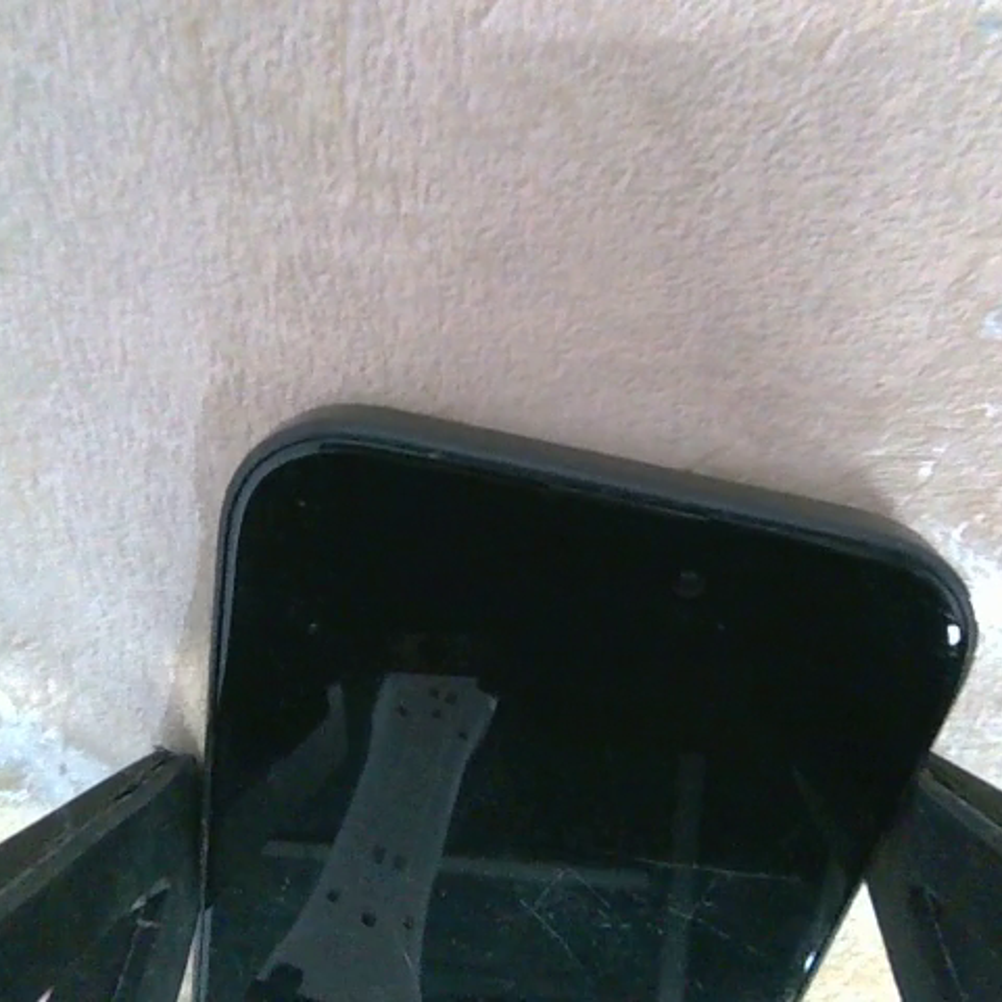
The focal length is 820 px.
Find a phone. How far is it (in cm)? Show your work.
Location: (575, 725)
Opposite edges: (211, 700), (937, 733)
Size in pixels = sqrt((937 - 211)^2 + (733 - 700)^2) = 727 px
True size ≈ 7.7 cm
Distance = focal length * true size / size in pixels = 820 * 7.7 / 727 = 8.7 cm
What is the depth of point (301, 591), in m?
0.080
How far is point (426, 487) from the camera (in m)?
0.075
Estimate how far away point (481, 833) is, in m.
0.091
